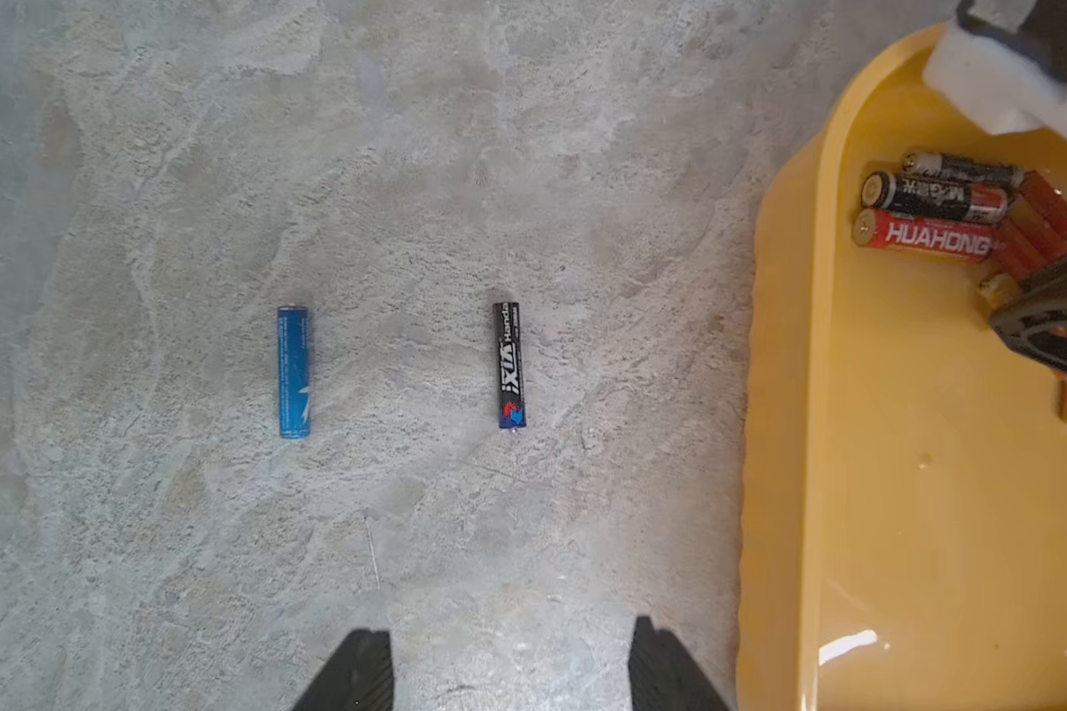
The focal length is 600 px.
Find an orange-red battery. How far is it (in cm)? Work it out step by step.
Position in the image: (879, 229)
Edge pixels: (854, 225), (992, 246)
Apparent span = √((992 - 854)² + (246 - 225)²) = 140 px
Real span ≈ 5.2 cm
Depth = focal length · real span / apparent span = 600 · 5.2 / 140 = 22.3 cm
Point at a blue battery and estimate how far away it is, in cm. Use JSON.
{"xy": [293, 318], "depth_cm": 20.3}
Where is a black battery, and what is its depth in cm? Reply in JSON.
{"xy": [506, 314], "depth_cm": 20.9}
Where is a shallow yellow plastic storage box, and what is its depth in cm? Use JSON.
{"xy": [1015, 643], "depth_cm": 21.8}
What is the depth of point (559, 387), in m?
0.217
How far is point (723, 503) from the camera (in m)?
0.217
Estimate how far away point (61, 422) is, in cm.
20.4
